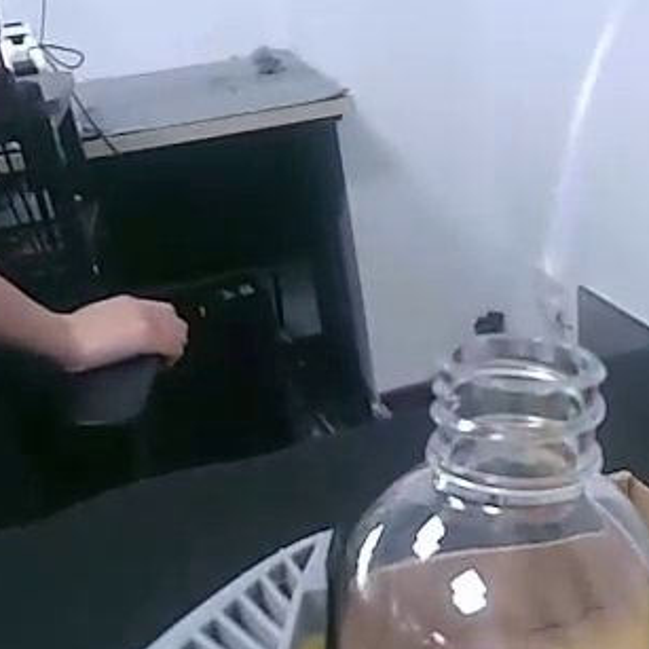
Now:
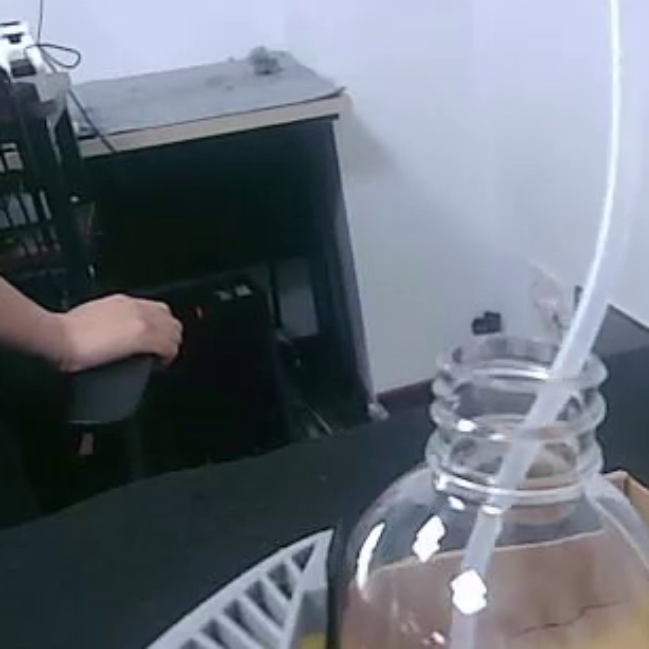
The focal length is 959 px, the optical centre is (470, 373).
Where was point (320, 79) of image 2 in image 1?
[323, 79]
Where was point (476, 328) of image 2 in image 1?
[479, 328]
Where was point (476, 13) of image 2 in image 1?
[479, 14]
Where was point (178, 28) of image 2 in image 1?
[181, 28]
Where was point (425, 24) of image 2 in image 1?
[428, 24]
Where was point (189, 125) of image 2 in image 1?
[192, 125]
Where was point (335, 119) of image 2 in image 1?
[338, 120]
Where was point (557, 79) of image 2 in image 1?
[560, 79]
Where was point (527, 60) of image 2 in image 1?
[530, 60]
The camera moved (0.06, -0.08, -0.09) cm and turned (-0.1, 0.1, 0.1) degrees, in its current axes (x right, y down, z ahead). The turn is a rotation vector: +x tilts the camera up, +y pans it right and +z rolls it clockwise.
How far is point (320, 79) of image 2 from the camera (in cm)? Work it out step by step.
Same point in image 1: (323, 79)
Lens distortion: small
Corrected for the turn = (323, 79) rotated by (0.1, -0.1, -0.1) degrees = (321, 77)
Disparity in y = 77 - 79 = -2 px, too small to triangulate
Estimated depth ≈ 157.8 cm
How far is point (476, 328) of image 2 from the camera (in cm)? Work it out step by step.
Same point in image 1: (479, 328)
Lens distortion: small
Corrected for the turn = (479, 328) rotated by (0.1, -0.1, -0.1) degrees = (477, 326)
Disparity in y = 326 - 328 = -2 px, too small to triangulate
Estimated depth ≈ 178.3 cm
